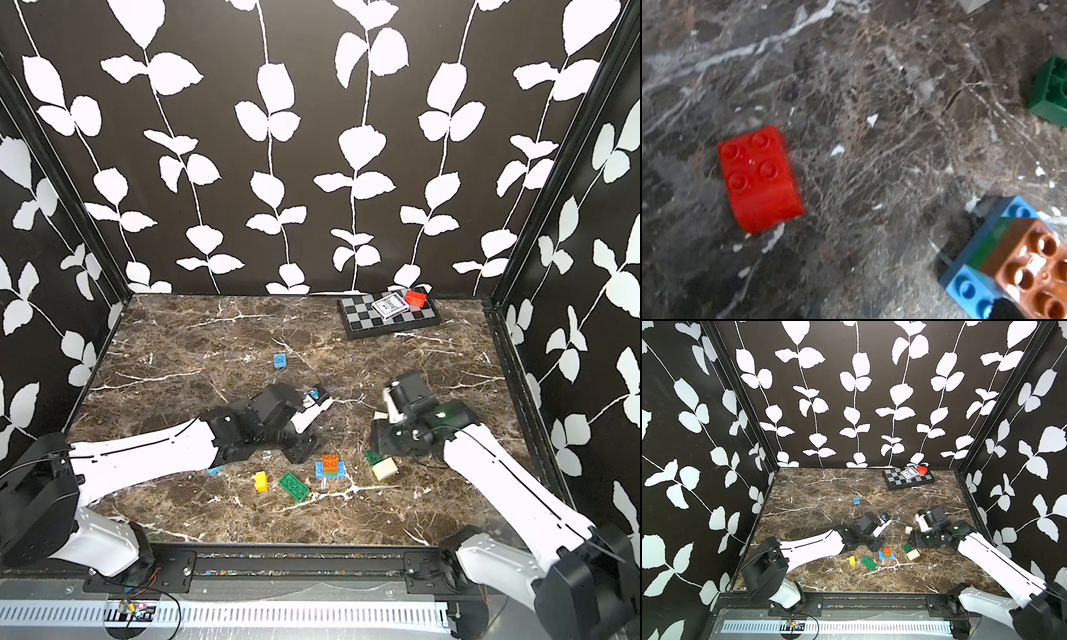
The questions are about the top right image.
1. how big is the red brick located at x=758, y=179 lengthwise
Roughly 5.0 centimeters.
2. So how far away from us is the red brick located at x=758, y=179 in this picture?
Roughly 16.5 centimeters.
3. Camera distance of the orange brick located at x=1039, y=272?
Roughly 12.8 centimeters.
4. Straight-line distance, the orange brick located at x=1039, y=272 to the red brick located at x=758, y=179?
Roughly 14.0 centimeters.
